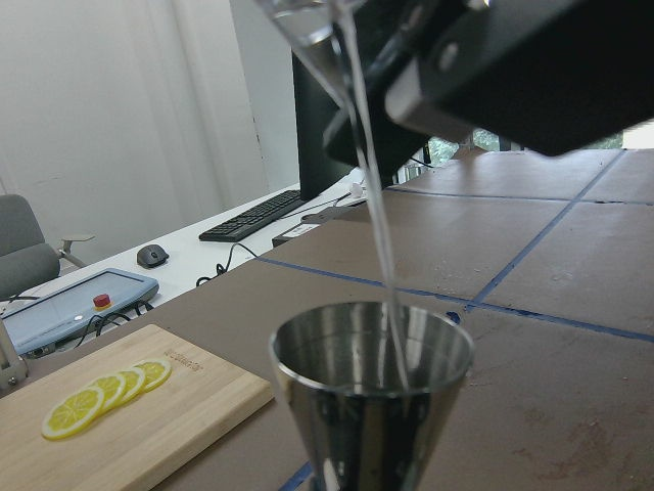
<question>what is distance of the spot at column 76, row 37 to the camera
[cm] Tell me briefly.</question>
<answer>Around 232.7cm.</answer>
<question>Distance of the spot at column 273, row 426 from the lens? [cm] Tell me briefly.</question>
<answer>41.2cm.</answer>
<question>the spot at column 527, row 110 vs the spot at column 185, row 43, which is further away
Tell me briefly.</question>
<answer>The spot at column 185, row 43 is the more distant one.</answer>
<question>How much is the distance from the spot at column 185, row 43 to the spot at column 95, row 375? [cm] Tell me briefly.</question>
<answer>Somewhere around 226.2cm.</answer>
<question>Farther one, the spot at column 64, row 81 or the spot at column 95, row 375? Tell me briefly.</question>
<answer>The farther one is the spot at column 64, row 81.</answer>
